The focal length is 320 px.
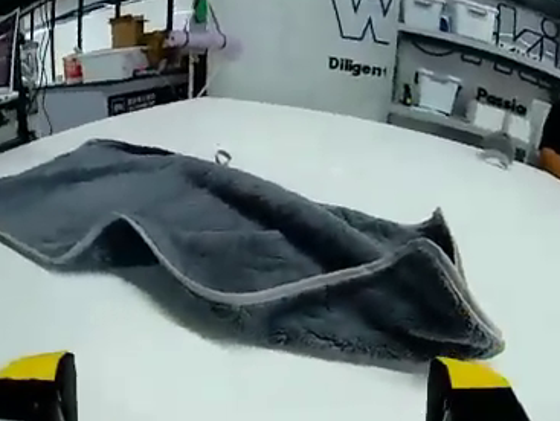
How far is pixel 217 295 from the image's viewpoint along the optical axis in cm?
20.6

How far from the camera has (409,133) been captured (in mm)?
965

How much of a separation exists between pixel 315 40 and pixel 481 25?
1.575m

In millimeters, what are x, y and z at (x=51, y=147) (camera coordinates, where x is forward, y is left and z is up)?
(592, 523, 146)

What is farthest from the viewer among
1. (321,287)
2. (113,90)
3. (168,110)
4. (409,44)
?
(409,44)

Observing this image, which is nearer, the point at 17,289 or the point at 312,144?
the point at 17,289

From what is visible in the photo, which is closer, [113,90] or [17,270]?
[17,270]

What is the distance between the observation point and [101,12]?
354.5 centimetres

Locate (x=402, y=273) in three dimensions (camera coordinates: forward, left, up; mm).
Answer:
(223, -91, -47)

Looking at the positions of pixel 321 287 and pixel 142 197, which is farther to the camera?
pixel 142 197

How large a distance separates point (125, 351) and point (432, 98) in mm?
2611

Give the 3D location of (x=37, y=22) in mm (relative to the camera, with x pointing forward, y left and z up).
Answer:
(3818, 4328, 3467)

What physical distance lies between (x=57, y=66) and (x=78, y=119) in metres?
3.515

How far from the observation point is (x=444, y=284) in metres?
0.184

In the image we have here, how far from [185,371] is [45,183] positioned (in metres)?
0.377

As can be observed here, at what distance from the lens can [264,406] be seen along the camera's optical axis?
0.172 m

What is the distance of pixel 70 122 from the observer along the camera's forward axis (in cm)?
211.2

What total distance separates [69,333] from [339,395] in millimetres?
201

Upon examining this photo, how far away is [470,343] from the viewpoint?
173mm

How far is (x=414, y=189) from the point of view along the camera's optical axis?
51.4 centimetres

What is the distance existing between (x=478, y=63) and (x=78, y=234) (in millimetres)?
3066

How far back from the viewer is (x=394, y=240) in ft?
1.116

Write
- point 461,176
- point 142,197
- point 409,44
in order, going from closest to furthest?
point 142,197 → point 461,176 → point 409,44
